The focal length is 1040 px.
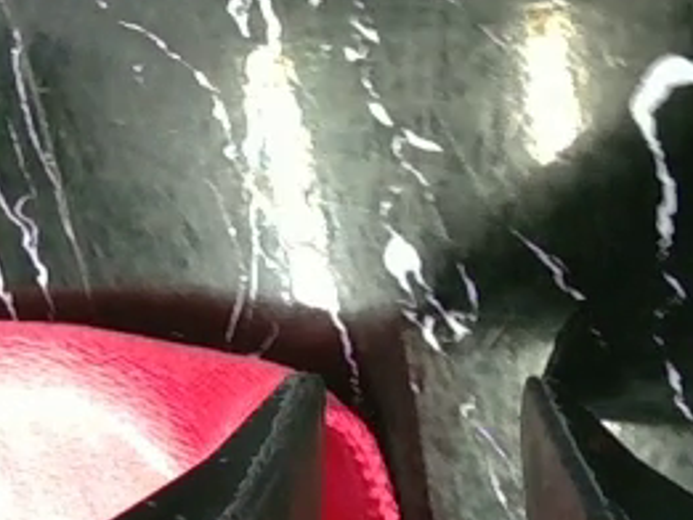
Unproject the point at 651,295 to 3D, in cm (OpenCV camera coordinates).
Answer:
(4.1, 0.5, 13.7)

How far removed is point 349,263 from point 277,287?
0.016m

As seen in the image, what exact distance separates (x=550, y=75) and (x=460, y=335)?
4.3cm

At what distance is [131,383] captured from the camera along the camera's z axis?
0.191 m

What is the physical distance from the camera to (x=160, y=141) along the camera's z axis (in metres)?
0.172

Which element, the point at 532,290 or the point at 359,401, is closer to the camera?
the point at 532,290

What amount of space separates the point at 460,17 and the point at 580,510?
69 millimetres

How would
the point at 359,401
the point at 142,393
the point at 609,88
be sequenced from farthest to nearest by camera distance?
1. the point at 142,393
2. the point at 359,401
3. the point at 609,88

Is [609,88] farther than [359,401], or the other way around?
[359,401]

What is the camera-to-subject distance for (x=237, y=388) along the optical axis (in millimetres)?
178

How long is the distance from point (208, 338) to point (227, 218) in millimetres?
25

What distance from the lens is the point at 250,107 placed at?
0.523 feet

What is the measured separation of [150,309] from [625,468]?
0.349ft

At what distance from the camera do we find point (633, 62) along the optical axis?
12.6 centimetres

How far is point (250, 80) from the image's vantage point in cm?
15.7

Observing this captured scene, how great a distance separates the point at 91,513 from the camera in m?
0.226

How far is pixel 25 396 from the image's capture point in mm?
217

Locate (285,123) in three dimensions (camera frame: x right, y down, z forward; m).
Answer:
(-0.009, -0.020, 0.157)

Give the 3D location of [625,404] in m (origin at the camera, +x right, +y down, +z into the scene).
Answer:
(0.040, 0.021, 0.145)

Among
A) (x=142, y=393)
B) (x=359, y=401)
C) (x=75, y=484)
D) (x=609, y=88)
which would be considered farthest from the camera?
(x=75, y=484)

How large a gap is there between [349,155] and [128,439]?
88 mm

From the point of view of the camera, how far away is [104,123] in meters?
0.177

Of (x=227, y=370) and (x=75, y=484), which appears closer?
(x=227, y=370)
